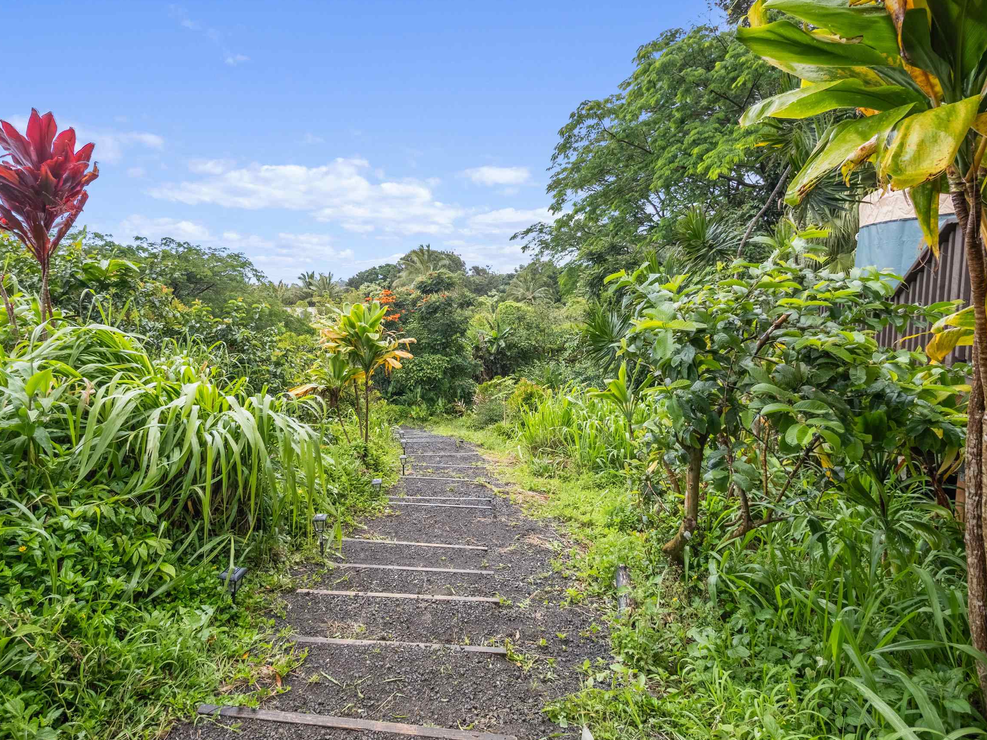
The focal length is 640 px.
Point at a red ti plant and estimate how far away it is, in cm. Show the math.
Pixel: (35, 186)
Opposite edges: (32, 109), (48, 318)
Span in the image = √((48 − 32)² + (318 − 109)²) = 210 px
Actual span ≈ 120.2 cm
Distance from the camera = focal length × actual span ÷ span in the image = 640 × 120.2 ÷ 210 = 366.3 cm
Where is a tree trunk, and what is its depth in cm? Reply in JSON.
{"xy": [985, 501], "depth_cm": 206.9}
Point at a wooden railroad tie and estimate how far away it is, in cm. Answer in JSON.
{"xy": [362, 724], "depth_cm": 277.1}
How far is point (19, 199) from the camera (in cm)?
359.9
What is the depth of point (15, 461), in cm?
313.1
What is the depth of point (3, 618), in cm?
253.4
